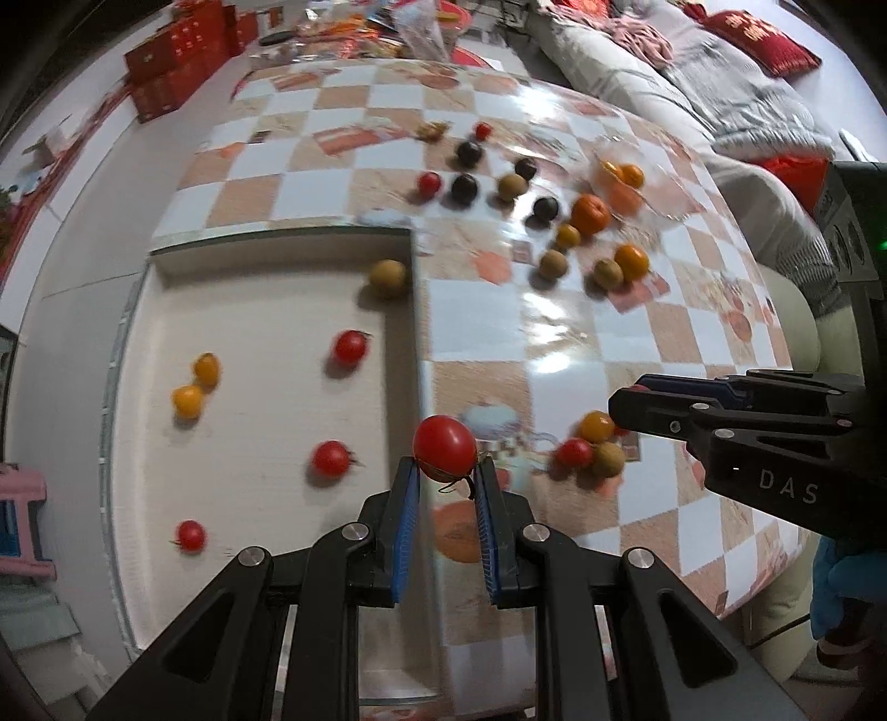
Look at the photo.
Query: Suppose the wrist-camera picture is spun 180 degrees. Of the orange at pixel (590, 213) or the red cherry tomato at pixel (444, 448), which ends up closer to the image's top?
Result: the red cherry tomato
Query: In a y-up frame laid over the photo, is the y component of the offset vector from the red cherry tomato at pixel (444, 448) toward the brown longan positive or negative?
Result: positive
Query: Suppose a leash fixed at the camera lets a toy go as far as the red cherry tomato at pixel (444, 448) at most. Could the toy get to the brown longan?
Result: no
Query: A rangefinder aimed at the red cherry tomato at pixel (444, 448) accidentally measured the brown longan instead. Is the resulting reading for the red cherry tomato at pixel (444, 448) too high or too low?
Result: too high
Query: If the photo were rotated a quarter turn clockwise, would the orange at pixel (590, 213) end up nearer the top or bottom?
Result: bottom
Query: If the red cherry tomato at pixel (444, 448) tows the orange at pixel (590, 213) behind it, which way is the pair heading in the image, right or left?
Result: left
